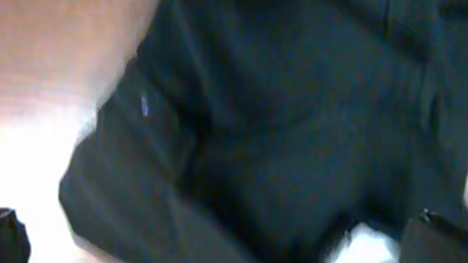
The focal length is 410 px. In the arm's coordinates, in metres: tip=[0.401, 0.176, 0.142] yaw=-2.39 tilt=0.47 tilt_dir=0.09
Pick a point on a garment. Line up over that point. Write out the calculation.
Garment: at (294, 115)
Going straight down, the gripper lands at: (303, 121)
Error right in the picture ≈ -0.004 m
Error up in the picture ≈ 0.003 m
Picture right, in the arm's axes = (cos(yaw), sin(yaw)) = (cos(-2.39), sin(-2.39)) = (-0.731, -0.683)
Picture up, in the arm's axes = (-sin(yaw), cos(yaw)) = (0.683, -0.731)
Move = error right * picture right + error up * picture up = -0.004 * (-0.731, -0.683) + 0.003 * (0.683, -0.731) = (0.005, 0.001) m
Goal = tip + move = (0.401, 0.176) + (0.005, 0.001) = (0.406, 0.177) m
Distance to move = sqrt(0.005^2 + 0.001^2) = 0.005 m
Lined up to begin with (within 0.02 m)? 0.005 < 0.02, so yes
